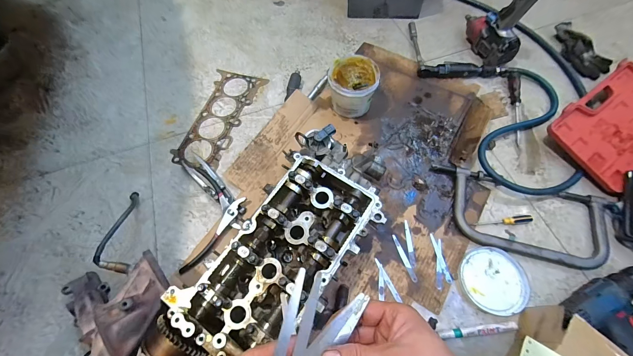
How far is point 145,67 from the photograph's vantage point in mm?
874

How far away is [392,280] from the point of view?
0.540 m

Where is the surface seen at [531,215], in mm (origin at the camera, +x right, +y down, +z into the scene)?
(458, 79, 586)

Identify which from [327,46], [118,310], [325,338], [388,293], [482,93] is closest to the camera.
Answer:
[325,338]

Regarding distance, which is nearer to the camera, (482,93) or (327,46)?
(482,93)

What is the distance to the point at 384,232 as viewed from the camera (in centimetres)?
58.2

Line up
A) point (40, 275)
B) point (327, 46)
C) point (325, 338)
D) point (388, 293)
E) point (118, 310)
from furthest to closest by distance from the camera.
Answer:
point (327, 46) > point (40, 275) > point (388, 293) > point (118, 310) > point (325, 338)

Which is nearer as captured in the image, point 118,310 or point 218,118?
point 118,310

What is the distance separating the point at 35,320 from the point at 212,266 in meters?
0.419

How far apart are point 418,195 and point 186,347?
0.507 metres

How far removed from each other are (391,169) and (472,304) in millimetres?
312

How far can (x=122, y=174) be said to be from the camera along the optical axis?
2.251 feet

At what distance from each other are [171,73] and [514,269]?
102.6cm

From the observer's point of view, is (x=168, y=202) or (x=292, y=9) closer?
(x=168, y=202)

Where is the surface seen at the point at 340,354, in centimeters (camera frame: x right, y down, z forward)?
(2.0, 14.5, 22.6)

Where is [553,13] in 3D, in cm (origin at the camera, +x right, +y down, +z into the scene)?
(74.8, -51.9, 86.8)

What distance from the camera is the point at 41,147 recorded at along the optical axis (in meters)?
0.743

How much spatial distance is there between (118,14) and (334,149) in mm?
1013

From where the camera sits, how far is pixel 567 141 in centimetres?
61.0

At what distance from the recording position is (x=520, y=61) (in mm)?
783

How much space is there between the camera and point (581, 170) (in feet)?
1.997

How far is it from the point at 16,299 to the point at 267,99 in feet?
2.303

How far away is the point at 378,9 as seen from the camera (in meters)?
0.874
